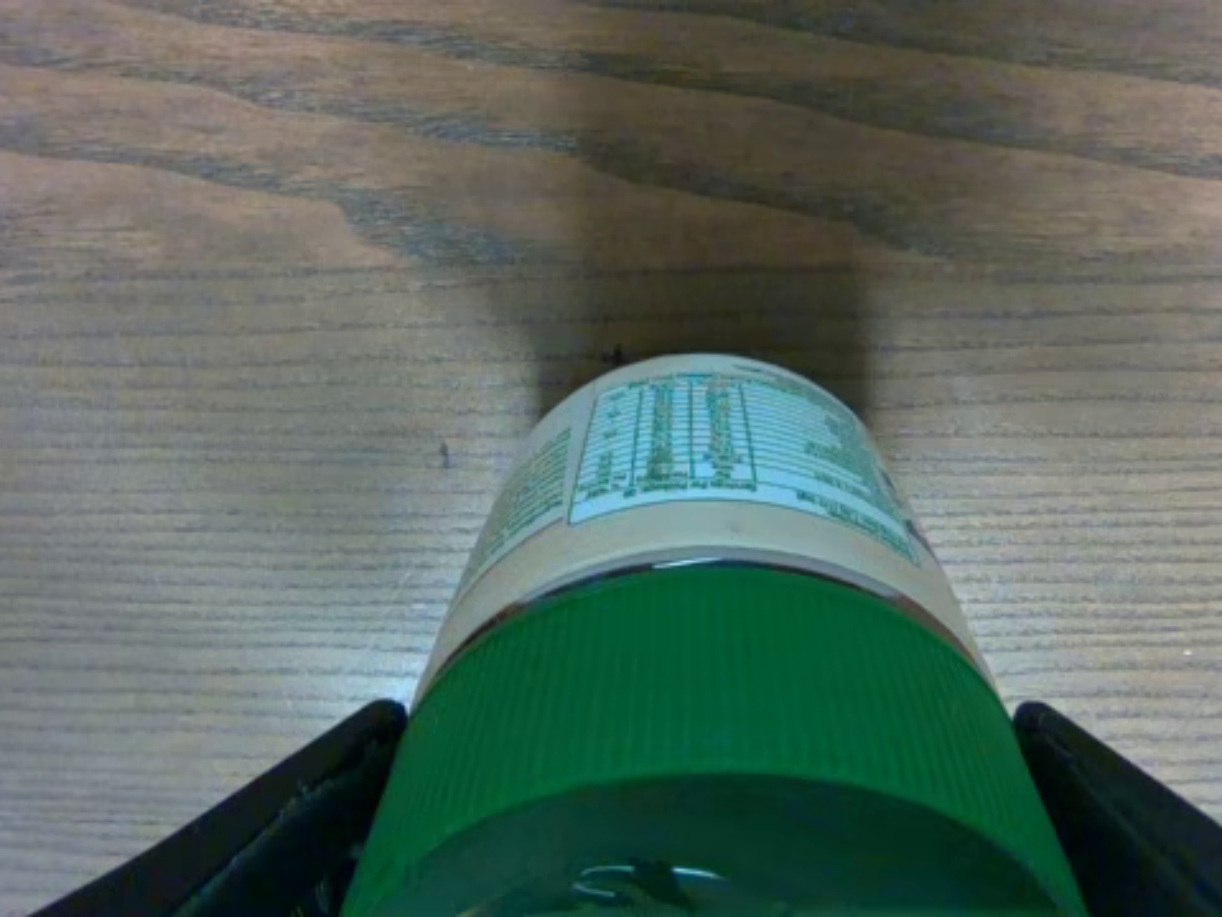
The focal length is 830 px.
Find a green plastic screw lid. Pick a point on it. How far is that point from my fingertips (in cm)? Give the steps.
Where the fingertips would meet: at (688, 752), depth ≈ 9.5 cm
Green plastic screw lid: at (693, 673), depth ≈ 7.0 cm
Forward = object depth - fingertip depth = 7.0 - 9.5 = -2.5 cm
Right of the fingertips ≈ 0.1 cm
Down from the fingertips ≈ -1.6 cm
Distance = √(forward² + right² + down²) = √((-2.5)² + 0.1² + (-1.6)²) = 3.0 cm
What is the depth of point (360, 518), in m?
0.162
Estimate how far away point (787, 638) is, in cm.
7.5
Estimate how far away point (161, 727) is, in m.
0.172
